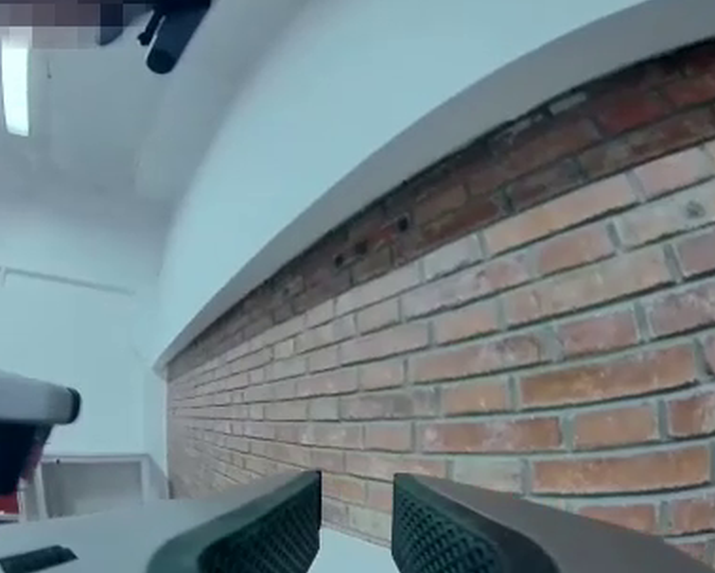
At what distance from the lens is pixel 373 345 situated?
22.29 inches

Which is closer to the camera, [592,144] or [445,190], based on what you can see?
[592,144]

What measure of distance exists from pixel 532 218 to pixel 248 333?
0.954 meters

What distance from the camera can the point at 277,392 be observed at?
788mm

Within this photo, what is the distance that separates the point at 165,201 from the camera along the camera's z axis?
2.723 meters

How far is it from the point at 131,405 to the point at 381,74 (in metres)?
2.875

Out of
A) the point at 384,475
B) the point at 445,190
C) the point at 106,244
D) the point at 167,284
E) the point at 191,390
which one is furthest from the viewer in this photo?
the point at 106,244

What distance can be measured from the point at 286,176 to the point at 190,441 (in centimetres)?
161.5

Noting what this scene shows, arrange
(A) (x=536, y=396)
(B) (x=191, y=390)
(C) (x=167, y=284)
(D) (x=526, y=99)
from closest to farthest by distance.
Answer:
1. (A) (x=536, y=396)
2. (D) (x=526, y=99)
3. (B) (x=191, y=390)
4. (C) (x=167, y=284)

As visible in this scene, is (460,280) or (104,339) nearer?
(460,280)

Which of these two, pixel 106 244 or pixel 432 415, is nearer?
pixel 432 415

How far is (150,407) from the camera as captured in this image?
6.586 feet

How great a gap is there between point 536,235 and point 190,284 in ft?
4.765

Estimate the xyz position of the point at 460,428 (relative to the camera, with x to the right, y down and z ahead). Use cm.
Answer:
(16.3, 21.5, 39.2)

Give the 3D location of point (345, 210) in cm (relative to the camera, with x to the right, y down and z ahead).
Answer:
(-2.7, -16.7, 63.0)

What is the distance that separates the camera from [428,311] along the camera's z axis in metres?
0.496

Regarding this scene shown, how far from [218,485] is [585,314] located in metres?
1.427

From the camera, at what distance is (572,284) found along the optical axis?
13.35 inches

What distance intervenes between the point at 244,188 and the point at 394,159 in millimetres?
670

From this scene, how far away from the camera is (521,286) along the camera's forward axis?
1.281ft

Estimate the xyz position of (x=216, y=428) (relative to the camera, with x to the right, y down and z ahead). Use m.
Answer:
(-0.648, 0.626, 1.108)

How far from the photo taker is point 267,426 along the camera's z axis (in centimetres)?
79.2

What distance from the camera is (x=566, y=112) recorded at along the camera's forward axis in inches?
15.28
